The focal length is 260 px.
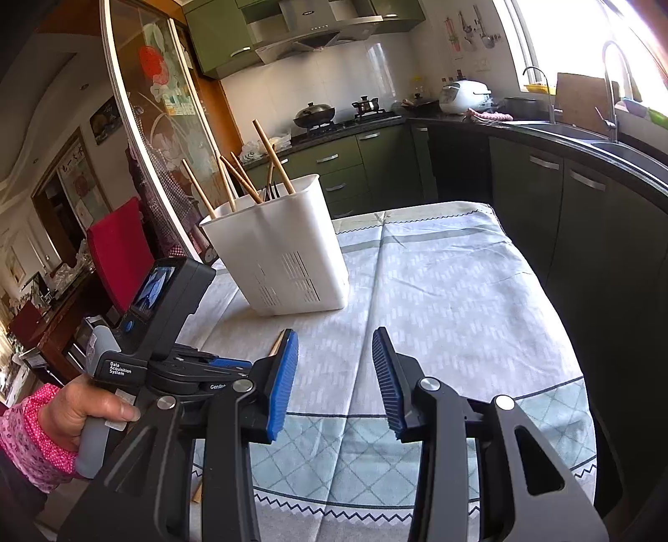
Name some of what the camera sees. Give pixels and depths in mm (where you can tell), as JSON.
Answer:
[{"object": "window", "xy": [585, 37]}, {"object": "range hood", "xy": [309, 33]}, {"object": "glass sliding door", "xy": [166, 124]}, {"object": "red chair", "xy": [119, 249], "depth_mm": 819}, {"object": "dark counter", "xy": [511, 130], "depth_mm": 614}]

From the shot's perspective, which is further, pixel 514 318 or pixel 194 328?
pixel 194 328

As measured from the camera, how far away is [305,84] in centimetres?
171.9

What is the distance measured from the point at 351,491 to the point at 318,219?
250 millimetres

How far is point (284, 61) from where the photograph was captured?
5.163 ft

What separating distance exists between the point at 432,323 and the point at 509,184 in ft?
2.812

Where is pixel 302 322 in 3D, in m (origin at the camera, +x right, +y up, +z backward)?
(-0.037, -0.060, -0.320)

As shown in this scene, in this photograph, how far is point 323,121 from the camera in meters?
1.643

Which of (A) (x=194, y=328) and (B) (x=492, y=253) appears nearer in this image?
(B) (x=492, y=253)

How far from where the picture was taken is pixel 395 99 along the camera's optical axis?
1820 millimetres

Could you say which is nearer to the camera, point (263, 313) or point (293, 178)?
point (263, 313)

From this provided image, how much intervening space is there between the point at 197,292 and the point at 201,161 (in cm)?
140.3

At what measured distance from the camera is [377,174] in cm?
170.8

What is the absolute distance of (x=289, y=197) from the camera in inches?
9.07

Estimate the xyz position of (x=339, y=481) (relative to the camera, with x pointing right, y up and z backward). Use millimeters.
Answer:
(6, -165, -156)

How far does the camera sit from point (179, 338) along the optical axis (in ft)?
1.213

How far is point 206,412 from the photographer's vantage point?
2.63 inches
